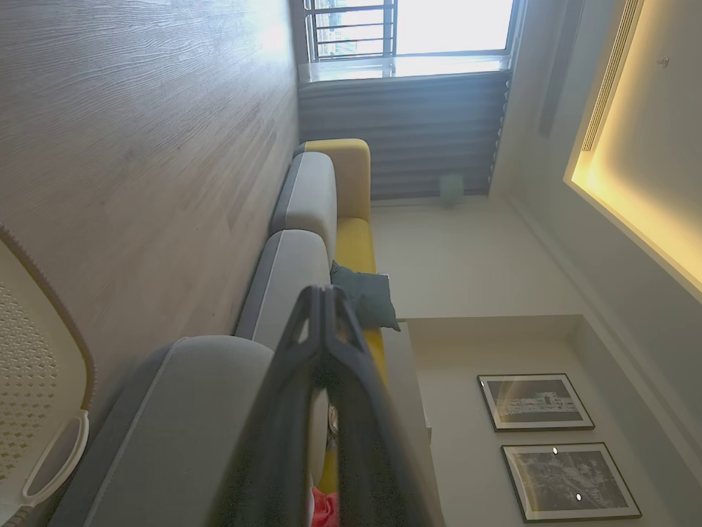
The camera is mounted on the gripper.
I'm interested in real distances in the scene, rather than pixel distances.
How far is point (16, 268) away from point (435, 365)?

Around 7.8ft

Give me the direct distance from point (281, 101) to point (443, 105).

Around 5.2ft

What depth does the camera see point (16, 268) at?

Around 1.2ft

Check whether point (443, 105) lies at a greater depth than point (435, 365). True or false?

True

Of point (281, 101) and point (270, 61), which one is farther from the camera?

Point (281, 101)

